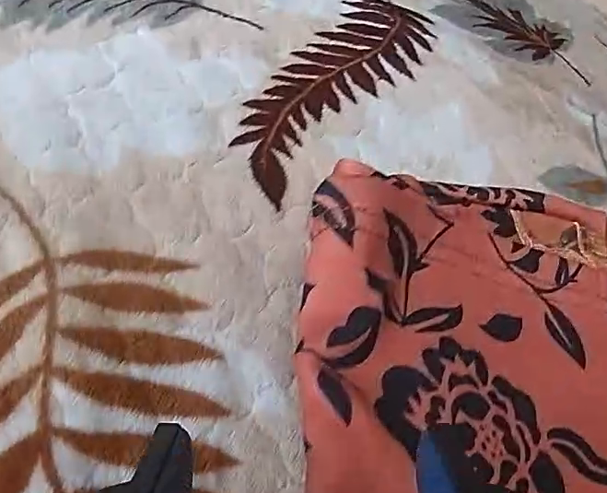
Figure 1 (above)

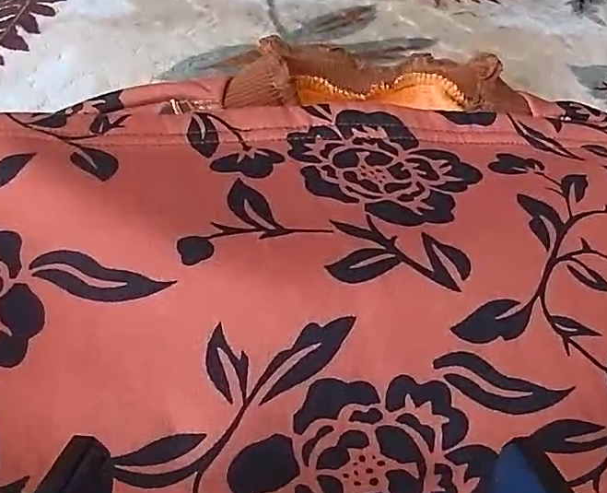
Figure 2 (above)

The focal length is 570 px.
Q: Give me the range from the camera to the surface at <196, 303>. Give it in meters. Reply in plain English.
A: Estimated at 0.166 m.
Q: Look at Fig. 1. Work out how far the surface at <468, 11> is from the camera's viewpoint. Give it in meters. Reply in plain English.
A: It's roughly 0.402 m from the lens.
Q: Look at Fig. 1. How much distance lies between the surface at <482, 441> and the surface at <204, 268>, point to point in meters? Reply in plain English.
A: Best guess: 0.112 m.
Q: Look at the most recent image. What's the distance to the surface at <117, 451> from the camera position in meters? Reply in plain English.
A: 0.140 m or so.
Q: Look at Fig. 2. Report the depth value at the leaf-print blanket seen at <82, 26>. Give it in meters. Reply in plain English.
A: I'd estimate 0.312 m.
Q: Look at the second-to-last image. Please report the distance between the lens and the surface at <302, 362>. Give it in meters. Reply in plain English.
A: The surface at <302, 362> sits about 0.169 m away.
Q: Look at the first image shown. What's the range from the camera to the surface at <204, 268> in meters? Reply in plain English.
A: Approximately 0.200 m.
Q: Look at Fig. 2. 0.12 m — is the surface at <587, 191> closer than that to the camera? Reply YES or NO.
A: NO
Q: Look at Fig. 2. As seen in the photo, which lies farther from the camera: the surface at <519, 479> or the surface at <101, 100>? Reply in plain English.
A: The surface at <101, 100> is farther.
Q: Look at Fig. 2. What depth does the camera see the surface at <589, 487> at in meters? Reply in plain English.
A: The depth is 0.136 m.
